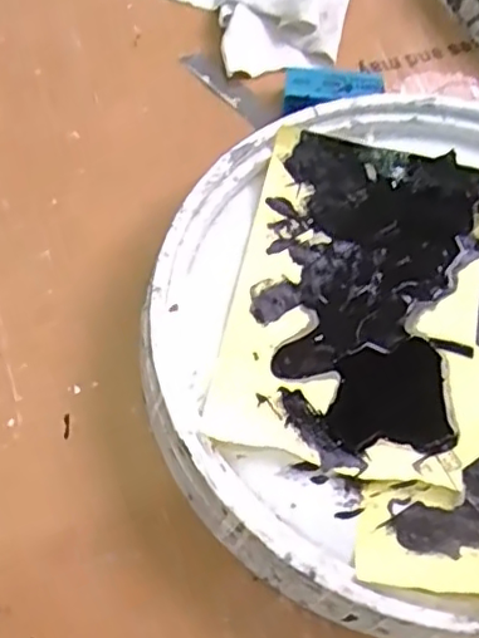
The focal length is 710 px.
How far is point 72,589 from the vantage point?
31.8cm

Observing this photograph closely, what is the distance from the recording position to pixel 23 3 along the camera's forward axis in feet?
1.557

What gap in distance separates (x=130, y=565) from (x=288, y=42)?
339mm

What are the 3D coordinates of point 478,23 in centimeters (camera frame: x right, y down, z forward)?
(14.9, -18.6, 49.7)

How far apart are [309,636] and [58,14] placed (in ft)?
1.337

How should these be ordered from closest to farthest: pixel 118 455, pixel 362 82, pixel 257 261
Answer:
pixel 118 455 → pixel 257 261 → pixel 362 82

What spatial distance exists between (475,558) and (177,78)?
0.332 m

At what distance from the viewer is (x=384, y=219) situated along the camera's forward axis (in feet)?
1.320

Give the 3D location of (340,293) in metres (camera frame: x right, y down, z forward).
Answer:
(0.051, -0.012, 0.381)

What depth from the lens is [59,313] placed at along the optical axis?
15.21 inches

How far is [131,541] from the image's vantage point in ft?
1.086

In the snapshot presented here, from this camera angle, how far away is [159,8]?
0.488m

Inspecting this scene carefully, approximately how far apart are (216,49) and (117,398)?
0.243 metres

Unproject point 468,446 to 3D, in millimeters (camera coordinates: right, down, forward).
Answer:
(108, 62, 351)

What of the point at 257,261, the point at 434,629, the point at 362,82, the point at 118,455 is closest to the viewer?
the point at 434,629

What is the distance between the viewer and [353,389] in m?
0.360

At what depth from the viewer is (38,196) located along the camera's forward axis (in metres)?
0.413

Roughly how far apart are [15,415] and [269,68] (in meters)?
0.272

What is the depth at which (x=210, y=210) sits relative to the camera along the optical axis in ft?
1.287

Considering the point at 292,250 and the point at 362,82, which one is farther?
the point at 362,82

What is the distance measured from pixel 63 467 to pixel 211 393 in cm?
8.4

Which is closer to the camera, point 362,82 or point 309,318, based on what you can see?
point 309,318
